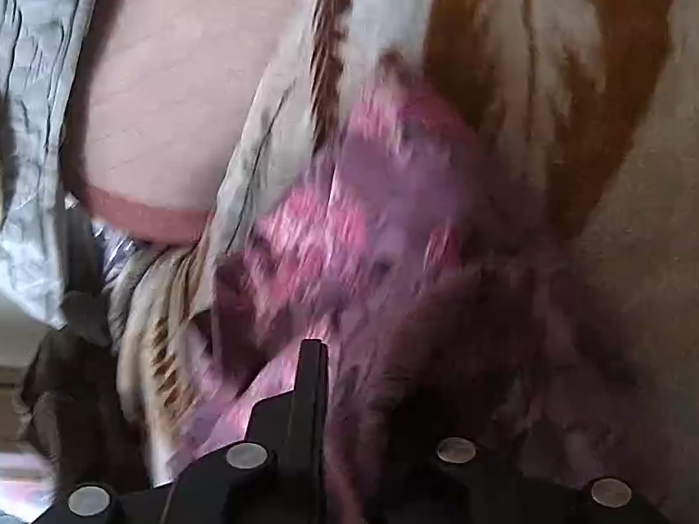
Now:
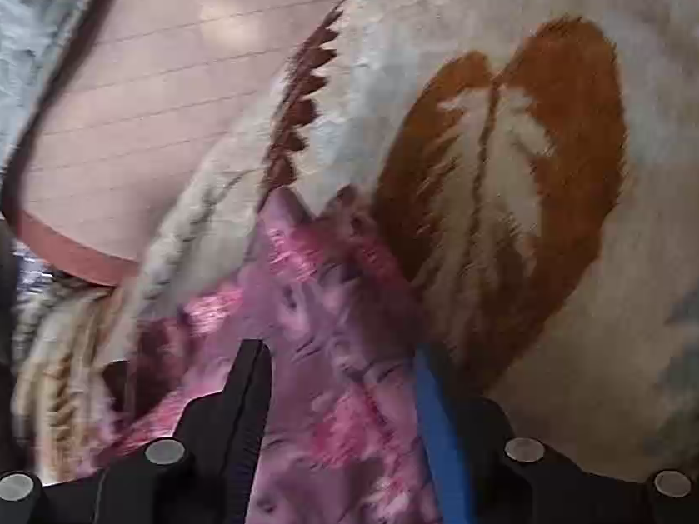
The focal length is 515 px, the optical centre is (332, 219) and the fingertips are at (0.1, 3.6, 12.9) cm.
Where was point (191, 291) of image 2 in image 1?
[261, 213]
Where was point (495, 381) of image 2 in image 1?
[592, 214]
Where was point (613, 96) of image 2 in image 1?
out of view
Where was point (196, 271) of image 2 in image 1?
[265, 194]
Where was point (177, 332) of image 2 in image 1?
[254, 257]
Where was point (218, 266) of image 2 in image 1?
[283, 181]
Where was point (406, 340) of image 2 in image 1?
[488, 192]
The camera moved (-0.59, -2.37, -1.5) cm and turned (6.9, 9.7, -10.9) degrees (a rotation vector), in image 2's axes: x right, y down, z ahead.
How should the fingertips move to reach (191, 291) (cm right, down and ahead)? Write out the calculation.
Same point in image 1: (261, 213)
Lens distortion: small
Corrected for the turn = (261, 213) rotated by (-6.9, -9.7, 10.9) degrees = (166, 253)
Disparity in y = 253 − 291 = -38 px
Pixels from centre = 253 − 219 = 34 px
Depth = (focal length × move down − pixels from centre × move ahead) ÷ disparity = (515 × (-2.37) − 34 × (-1.5)) ÷ (-38) = (-1220.55 − (-51)) ÷ (-38) = -1169.55 ÷ (-38) = 30.8 cm
Right of the camera ≈ -8.7 cm
Down from the camera ≈ 4.4 cm
Offset = (right, down, depth) − fingertips = (-8.7, 4.4, 30.8) − (0.1, 3.6, 12.9) = (-8.8, 0.8, 17.9) cm
Between the fingers? no
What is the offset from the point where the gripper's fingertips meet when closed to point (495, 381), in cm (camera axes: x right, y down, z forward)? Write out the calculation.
Same point in image 1: (592, 214)
Lens distortion: too large to triangulate
Estimated depth ≈ 14.4 cm
Right of the camera ≈ 4.9 cm
Down from the camera ≈ 4.9 cm
Offset = (right, down, depth) − fingertips = (4.9, 4.9, 14.4) − (0.1, 3.6, 12.9) = (4.8, 1.3, 1.5) cm
Between the fingers? maybe
